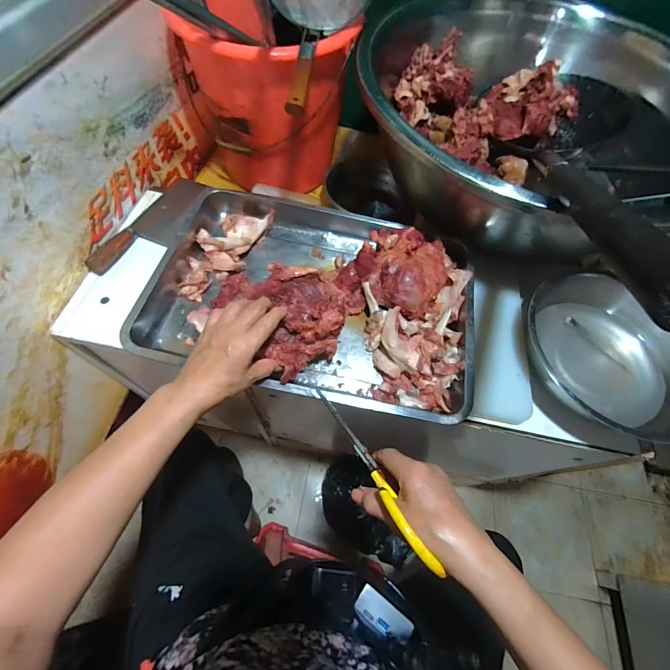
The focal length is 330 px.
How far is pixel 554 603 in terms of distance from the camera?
102.4cm

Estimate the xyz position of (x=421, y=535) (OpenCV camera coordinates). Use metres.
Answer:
(0.076, 0.176, 0.289)

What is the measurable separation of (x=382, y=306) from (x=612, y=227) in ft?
1.043

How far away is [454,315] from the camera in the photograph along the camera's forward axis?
1.743 ft

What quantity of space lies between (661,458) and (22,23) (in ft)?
6.149

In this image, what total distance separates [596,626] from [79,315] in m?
1.605

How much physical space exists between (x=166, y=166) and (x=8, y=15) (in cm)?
34.5

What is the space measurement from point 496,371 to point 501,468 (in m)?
0.643

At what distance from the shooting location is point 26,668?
22.9cm

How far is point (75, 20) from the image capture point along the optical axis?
1.615 feet

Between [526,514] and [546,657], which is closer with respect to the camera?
[546,657]

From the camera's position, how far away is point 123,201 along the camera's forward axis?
0.648 m

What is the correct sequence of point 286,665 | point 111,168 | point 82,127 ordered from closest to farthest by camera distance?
point 286,665 < point 82,127 < point 111,168

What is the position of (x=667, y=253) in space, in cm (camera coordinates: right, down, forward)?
(18.8, -4.6, 18.6)

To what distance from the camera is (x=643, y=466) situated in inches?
47.05

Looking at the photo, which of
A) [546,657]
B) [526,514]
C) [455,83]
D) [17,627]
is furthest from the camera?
[526,514]

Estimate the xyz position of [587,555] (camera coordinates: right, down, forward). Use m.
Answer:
(0.831, 0.727, 1.082)

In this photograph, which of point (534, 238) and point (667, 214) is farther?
point (534, 238)

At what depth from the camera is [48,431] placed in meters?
0.575

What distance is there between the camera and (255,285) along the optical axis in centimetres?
49.5

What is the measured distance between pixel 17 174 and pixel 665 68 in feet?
3.372

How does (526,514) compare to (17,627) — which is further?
(526,514)

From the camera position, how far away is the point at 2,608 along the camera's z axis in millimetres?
228
